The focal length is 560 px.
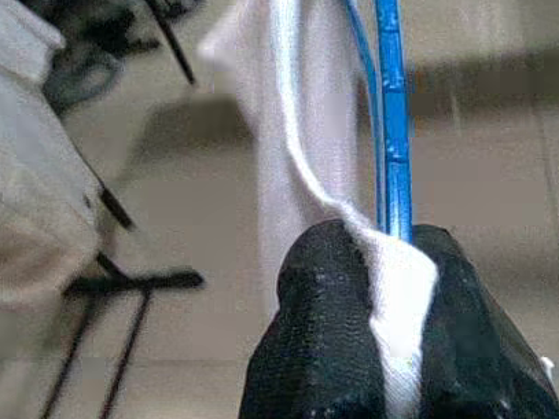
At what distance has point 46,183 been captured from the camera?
936 mm

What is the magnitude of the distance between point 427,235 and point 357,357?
0.088 ft

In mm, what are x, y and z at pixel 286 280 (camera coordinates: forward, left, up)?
(74, -1, -10)

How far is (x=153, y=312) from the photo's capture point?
3.898 ft

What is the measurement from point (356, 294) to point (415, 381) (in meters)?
0.013

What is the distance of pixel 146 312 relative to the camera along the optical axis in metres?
1.194

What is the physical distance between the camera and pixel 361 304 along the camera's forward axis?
0.218 feet

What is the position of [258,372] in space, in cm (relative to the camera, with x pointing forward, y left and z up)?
(6.5, 0.2, -1.9)

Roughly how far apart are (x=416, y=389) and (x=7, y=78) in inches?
39.65

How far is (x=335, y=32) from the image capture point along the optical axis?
0.142 meters

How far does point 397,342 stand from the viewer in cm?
6.2

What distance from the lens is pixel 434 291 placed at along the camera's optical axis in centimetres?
6.6

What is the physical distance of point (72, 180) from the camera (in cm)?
103.3

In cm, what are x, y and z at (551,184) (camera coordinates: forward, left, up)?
(108.5, -55.2, 4.9)

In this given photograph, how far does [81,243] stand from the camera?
979mm
